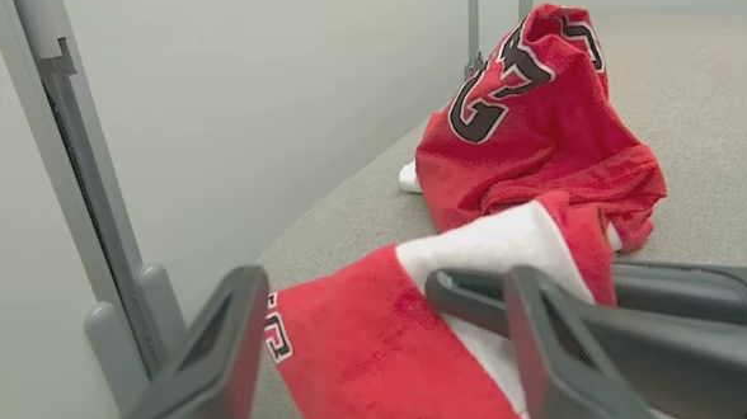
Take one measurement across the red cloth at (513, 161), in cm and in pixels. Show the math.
Actual size ≈ 14.9 cm
Edges: (427, 202), (615, 114)
Apparent size = √((615 - 427)² + (202 - 114)²) = 208 px
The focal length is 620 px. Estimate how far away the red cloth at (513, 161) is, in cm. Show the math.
Distance = focal length × actual size / apparent size = 620 × 14.9 / 208 = 44.4 cm
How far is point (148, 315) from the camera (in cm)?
71.9
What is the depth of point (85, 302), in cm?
63.8
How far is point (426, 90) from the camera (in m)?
1.341
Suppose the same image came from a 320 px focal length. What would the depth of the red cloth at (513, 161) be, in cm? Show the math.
Distance = focal length × actual size / apparent size = 320 × 14.9 / 208 = 22.9 cm
